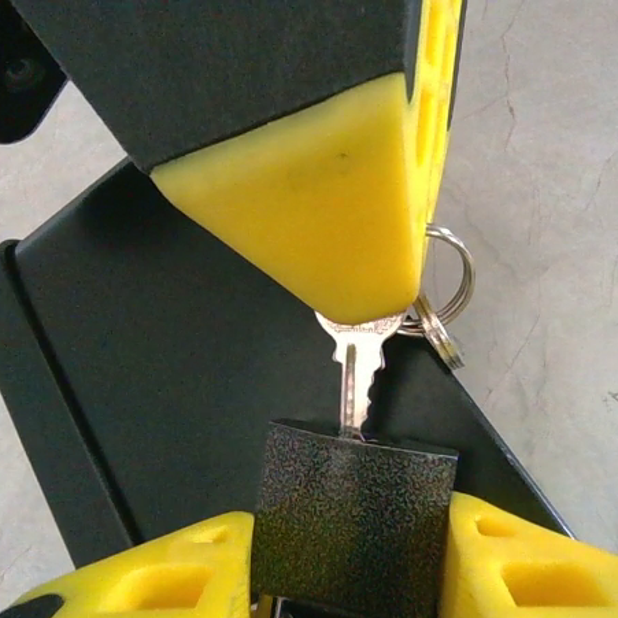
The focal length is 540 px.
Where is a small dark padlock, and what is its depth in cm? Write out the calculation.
Pixel: (352, 510)
Opposite edges: (336, 610), (365, 441)
Apparent span = √((365 - 336)² + (610 - 441)²) = 171 px
Actual span ≈ 2.6 cm
Depth = focal length × actual span / apparent span = 540 × 2.6 / 171 = 8.2 cm
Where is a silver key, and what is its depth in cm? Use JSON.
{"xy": [359, 341], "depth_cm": 9.8}
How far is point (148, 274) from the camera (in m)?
0.121
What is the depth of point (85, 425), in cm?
11.7
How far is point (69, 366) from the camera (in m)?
0.122
